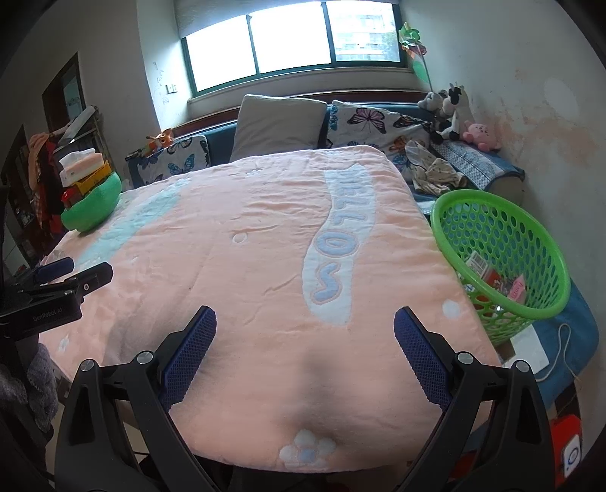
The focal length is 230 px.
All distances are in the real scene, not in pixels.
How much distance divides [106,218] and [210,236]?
536 mm

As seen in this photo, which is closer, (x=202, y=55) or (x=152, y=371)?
(x=152, y=371)

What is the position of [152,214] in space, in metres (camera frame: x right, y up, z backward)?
(-0.387, 0.075, -0.501)

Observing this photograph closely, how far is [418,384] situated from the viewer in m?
0.151

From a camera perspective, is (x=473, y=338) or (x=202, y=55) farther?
(x=202, y=55)

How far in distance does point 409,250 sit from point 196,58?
2.493m

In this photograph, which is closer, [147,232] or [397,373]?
[397,373]

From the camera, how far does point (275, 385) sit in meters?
0.172

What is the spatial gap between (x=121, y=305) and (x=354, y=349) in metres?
0.324

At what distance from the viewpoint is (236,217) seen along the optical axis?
1.301 feet

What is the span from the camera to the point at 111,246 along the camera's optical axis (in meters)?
0.419

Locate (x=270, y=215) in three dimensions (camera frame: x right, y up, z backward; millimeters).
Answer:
(-56, 48, -385)

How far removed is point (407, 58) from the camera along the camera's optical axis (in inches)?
57.99

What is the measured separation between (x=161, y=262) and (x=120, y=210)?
0.477 m

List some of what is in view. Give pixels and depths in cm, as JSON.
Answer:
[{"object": "basket", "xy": [500, 261], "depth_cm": 35.3}]

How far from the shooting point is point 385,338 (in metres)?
0.192

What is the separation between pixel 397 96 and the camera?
1.345m

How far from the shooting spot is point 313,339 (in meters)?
0.204
